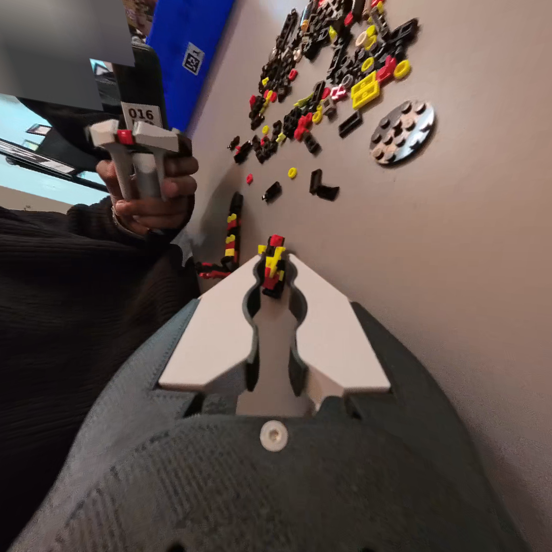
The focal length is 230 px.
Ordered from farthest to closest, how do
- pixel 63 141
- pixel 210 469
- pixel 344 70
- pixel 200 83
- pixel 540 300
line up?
pixel 63 141 > pixel 200 83 > pixel 344 70 > pixel 540 300 > pixel 210 469

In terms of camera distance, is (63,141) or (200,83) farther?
(63,141)

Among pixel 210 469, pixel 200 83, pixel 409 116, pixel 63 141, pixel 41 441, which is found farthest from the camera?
pixel 63 141

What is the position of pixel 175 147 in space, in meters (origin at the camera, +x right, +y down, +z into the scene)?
(-0.088, -0.111, 0.201)

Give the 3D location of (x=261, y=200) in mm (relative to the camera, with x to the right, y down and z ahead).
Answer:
(-15, -74, 227)

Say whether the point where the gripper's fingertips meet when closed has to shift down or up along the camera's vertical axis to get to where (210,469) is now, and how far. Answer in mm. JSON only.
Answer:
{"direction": "down", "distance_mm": 52}

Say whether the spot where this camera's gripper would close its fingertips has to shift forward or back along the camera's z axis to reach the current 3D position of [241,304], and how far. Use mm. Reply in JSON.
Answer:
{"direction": "back", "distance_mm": 60}

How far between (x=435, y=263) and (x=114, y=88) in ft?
4.10

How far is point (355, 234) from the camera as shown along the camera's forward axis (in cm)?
13.7

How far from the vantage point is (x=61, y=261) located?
0.27 metres

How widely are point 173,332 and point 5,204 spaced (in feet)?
14.24

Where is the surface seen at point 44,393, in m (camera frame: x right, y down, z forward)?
(-0.201, 0.101, 0.200)

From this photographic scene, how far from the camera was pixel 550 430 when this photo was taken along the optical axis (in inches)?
2.80

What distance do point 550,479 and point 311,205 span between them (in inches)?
6.35

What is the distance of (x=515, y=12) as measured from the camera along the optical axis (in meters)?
0.09

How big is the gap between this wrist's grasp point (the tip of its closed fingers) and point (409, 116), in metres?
0.10

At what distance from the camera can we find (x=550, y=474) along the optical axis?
0.07 meters

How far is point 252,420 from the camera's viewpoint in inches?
2.06

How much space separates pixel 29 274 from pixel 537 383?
40.0cm

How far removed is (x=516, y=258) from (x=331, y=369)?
79 millimetres

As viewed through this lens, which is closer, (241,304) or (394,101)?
(241,304)

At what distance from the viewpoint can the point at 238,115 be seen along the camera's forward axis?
0.31 metres

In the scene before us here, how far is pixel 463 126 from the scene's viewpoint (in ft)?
0.34

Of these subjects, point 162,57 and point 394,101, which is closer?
point 394,101

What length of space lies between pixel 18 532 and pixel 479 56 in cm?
40.0

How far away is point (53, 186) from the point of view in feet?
10.46

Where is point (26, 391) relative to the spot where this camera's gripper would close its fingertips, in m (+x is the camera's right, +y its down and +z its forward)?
(-0.210, 0.112, 0.042)
